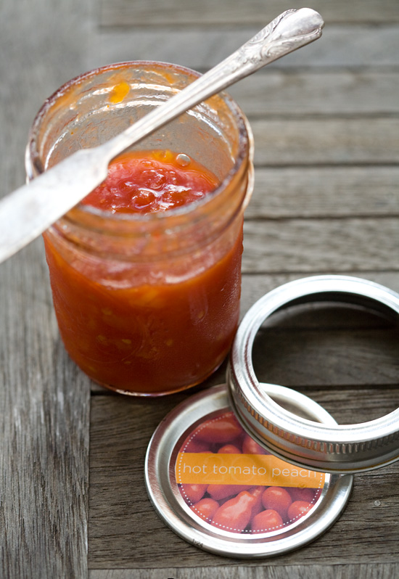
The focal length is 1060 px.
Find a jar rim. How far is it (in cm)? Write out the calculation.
Pixel: (138, 217)
Edge pixels: (30, 136), (252, 152)
Apparent size = sqrt((252 - 30)**2 + (152 - 136)**2) = 223 px
Physical size ~ 6.9 cm
Depth = focal length * physical size / apparent size = 1060 * 6.9 / 223 = 32.8 cm
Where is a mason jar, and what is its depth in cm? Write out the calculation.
Pixel: (145, 259)
Edge pixels: (139, 62), (154, 395)
Apparent size = sqrt((154 - 139)**2 + (395 - 62)**2) = 333 px
Physical size ~ 10.9 cm
Depth = focal length * physical size / apparent size = 1060 * 10.9 / 333 = 34.7 cm
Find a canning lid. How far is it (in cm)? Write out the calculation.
Pixel: (238, 480)
Edge pixels: (149, 444), (335, 519)
Apparent size = sqrt((335 - 149)**2 + (519 - 444)**2) = 201 px
Physical size ~ 6.6 cm
Depth = focal length * physical size / apparent size = 1060 * 6.6 / 201 = 34.8 cm
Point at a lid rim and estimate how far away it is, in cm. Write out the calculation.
Pixel: (206, 531)
Edge pixels: (148, 447), (326, 530)
Apparent size = sqrt((326 - 148)**2 + (530 - 447)**2) = 196 px
Physical size ~ 6.4 cm
Depth = focal length * physical size / apparent size = 1060 * 6.4 / 196 = 34.6 cm
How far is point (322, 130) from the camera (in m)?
0.453
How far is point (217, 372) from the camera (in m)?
0.381
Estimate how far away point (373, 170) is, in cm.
43.8
